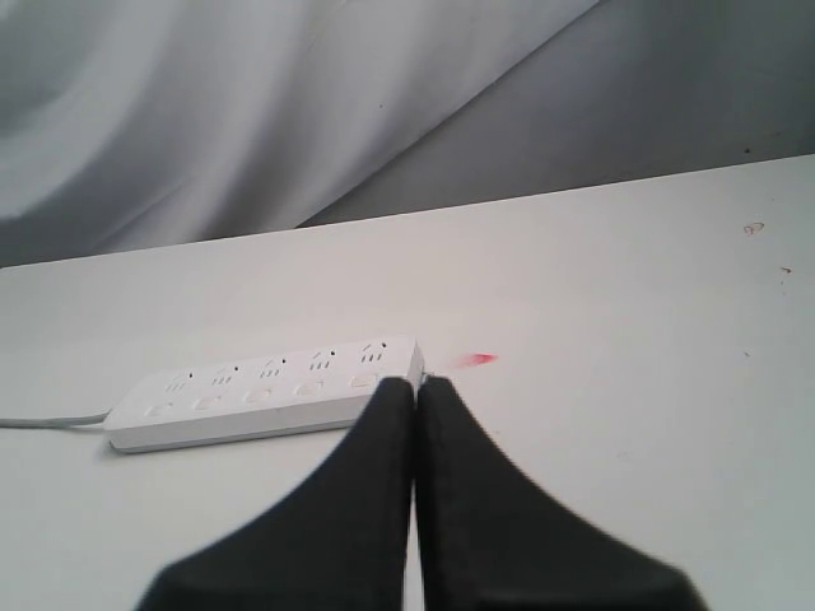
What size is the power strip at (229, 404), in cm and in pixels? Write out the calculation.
Real size ≈ 24.7 cm
Edge pixels: (102, 425), (422, 373)
Size in pixels = √((422 - 102)² + (425 - 373)²) = 324 px
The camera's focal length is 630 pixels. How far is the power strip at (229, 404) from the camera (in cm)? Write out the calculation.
Distance from the camera = focal length · real size / size in pixels = 630 · 24.7 / 324 = 48.0 cm
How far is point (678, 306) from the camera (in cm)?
44.5
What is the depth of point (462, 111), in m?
0.849
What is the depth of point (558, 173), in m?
0.864
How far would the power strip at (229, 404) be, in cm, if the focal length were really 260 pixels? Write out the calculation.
Distance from the camera = focal length · real size / size in pixels = 260 · 24.7 / 324 = 19.8 cm
